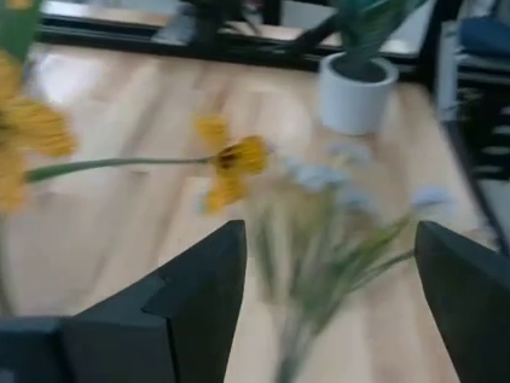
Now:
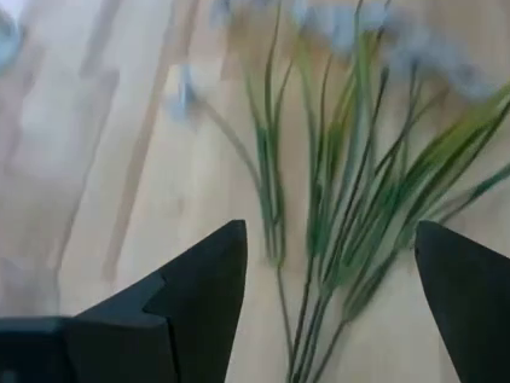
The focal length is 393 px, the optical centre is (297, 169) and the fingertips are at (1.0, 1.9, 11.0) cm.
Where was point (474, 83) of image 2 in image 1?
[379, 219]
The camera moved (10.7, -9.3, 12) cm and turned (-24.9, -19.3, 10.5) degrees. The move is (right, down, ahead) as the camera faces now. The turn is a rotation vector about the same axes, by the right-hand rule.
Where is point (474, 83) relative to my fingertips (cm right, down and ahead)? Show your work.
Match in image 1: (379, 219)
Lens distortion: small
With the camera's turn undone = (379, 219) rotated by (24.9, 19.3, -10.5) degrees = (537, 3)
Parallax in y = 3 - 83 = -80 px
Pixels from centre = 3 - 169 = -166 px
Depth = (focal length * move down - pixels from centre * move ahead) / parallax = (393 * (-9.3) - (-166) * 12) / (-80) = (-3654.9 - (-1992)) / (-80) = -1662.9 / (-80) = 20.8 cm
Right of the camera = (x - centre x) * depth / focal length = (474 - 297) * 20.8 / 393 = 9.4 cm
Down from the camera = (y - centre y) * depth / focal length = (83 - 169) * 20.8 / 393 = -4.6 cm
Offset = (right, down, depth) - fingertips = (9.4, -4.6, 20.8) - (1.0, 1.9, 11.0) = (8.4, -6.5, 9.8) cm
Between the fingers? no
